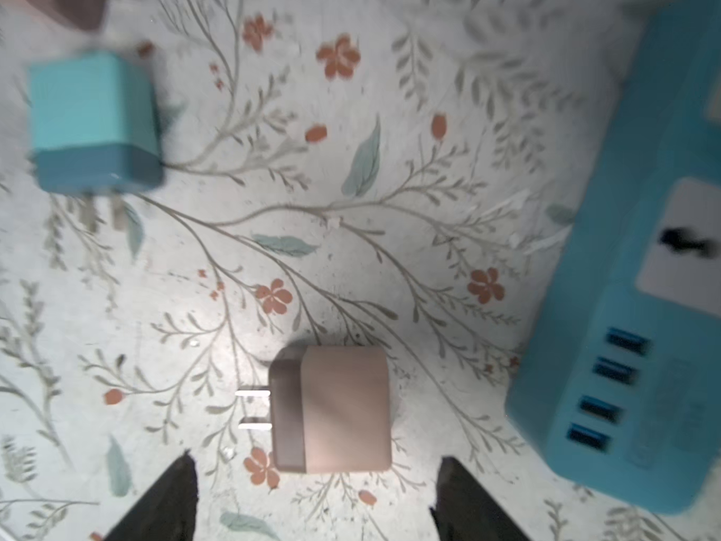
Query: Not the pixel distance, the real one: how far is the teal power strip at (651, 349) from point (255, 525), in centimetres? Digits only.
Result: 16.9
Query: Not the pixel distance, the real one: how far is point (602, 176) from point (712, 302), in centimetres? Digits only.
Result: 4.9
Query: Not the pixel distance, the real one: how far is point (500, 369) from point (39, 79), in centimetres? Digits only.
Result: 21.0
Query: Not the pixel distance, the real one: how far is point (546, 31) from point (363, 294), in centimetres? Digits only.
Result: 11.6
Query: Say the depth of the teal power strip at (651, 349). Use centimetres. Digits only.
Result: 12.3
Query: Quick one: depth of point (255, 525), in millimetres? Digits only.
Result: 160
